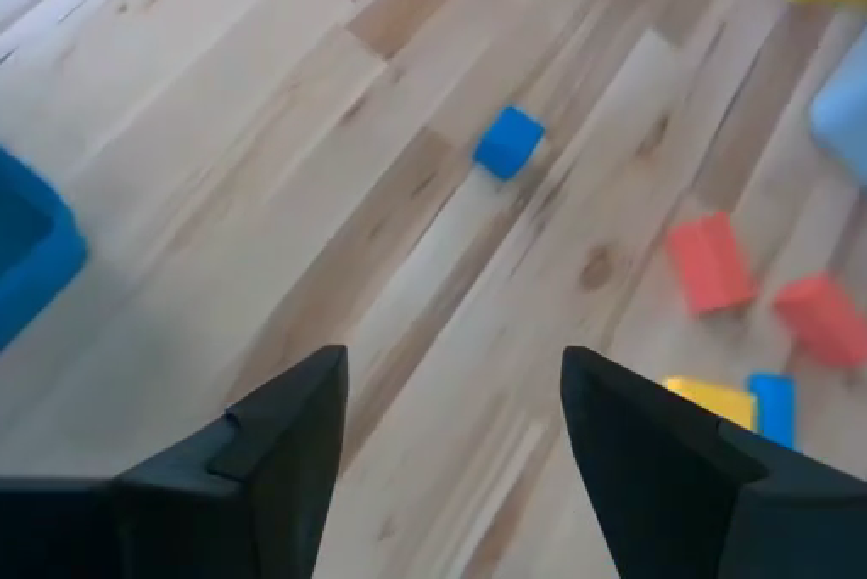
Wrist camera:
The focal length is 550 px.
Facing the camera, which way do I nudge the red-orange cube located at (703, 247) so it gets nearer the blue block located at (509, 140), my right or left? Right.
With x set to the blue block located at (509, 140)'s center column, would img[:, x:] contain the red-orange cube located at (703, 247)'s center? Yes.
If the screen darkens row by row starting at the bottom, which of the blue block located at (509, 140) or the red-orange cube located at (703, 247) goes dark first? The red-orange cube.
